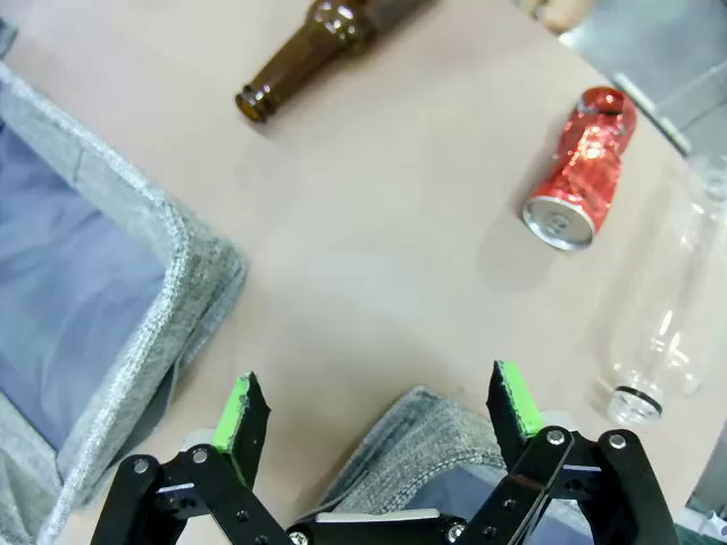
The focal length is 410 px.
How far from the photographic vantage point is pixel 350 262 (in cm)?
25.2

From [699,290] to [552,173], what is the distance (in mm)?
208

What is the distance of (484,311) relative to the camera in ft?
0.85

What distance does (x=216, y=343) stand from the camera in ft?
0.78

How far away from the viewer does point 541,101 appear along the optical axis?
0.928 ft

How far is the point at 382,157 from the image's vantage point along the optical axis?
261 mm

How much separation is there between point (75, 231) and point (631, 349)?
41.1 centimetres

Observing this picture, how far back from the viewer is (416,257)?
0.26 metres

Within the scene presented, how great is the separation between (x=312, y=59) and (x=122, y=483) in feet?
0.78

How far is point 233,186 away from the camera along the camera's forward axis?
0.25 m

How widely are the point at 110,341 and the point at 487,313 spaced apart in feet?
0.79

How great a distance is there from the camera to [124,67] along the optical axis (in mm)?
244

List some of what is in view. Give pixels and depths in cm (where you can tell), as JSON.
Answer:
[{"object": "CAN basket", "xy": [426, 436]}, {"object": "red can", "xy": [579, 170], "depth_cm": 23.1}]

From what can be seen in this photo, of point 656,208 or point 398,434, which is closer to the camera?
point 398,434

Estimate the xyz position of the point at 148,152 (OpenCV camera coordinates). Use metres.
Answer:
(-0.145, -0.086, 0.242)

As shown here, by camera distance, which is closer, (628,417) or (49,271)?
(49,271)

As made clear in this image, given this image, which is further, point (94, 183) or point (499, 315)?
point (499, 315)

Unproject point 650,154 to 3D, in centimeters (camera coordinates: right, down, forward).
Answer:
(25.6, -11.2, 29.6)
